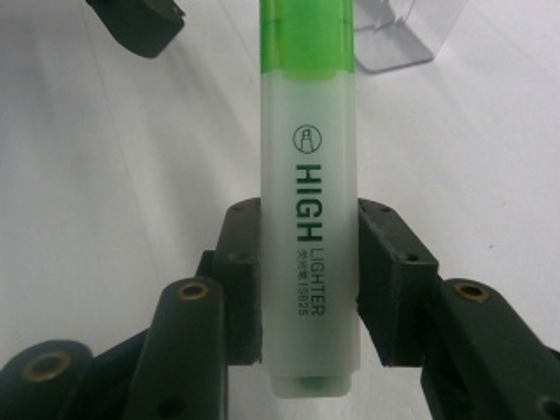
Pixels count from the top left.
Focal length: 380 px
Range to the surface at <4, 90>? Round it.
Approximately 0.21 metres.

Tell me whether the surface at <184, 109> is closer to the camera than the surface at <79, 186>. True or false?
False.

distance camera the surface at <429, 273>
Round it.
Approximately 0.07 metres.

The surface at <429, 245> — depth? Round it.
Approximately 0.19 metres.

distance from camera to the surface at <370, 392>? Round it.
Approximately 0.15 metres.

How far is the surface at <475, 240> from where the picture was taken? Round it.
Approximately 0.19 metres.

